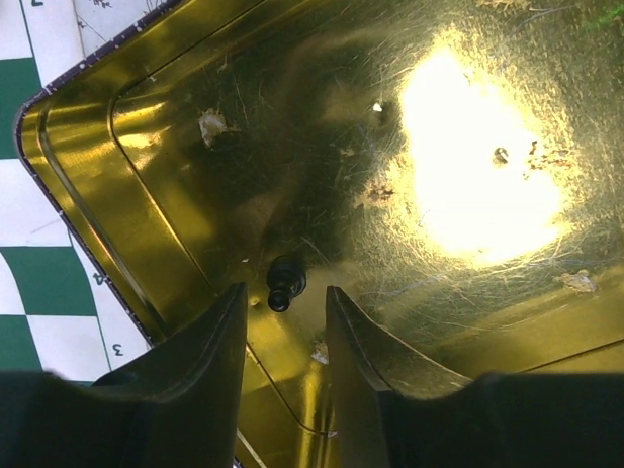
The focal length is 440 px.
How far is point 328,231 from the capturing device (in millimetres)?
166

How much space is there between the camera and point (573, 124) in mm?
145

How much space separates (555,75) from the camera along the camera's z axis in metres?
0.14

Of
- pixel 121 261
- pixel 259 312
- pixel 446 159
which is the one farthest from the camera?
pixel 259 312

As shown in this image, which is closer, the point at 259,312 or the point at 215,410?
the point at 215,410

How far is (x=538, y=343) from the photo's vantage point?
17.4 centimetres

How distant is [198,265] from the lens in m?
0.17

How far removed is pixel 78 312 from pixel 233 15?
0.478 ft

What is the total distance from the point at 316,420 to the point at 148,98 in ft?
0.50

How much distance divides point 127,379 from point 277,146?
105 mm

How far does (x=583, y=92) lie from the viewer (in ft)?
0.47

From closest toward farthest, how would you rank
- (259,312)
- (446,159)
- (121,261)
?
(121,261) < (446,159) < (259,312)

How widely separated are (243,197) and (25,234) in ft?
0.33

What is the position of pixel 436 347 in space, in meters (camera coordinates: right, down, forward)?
(0.051, 0.046, 0.179)

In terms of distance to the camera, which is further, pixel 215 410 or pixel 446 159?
pixel 446 159

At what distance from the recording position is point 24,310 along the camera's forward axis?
0.20 metres

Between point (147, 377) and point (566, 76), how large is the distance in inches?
5.85

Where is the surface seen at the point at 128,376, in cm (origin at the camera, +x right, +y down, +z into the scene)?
(-3.1, 2.4, 7.1)

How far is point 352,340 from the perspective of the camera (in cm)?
9.5

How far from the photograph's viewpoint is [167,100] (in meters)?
0.15

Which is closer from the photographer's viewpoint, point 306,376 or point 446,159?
point 446,159

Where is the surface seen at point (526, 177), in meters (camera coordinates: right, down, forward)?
(0.074, -0.020, 0.153)

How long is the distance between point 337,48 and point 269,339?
0.12 meters
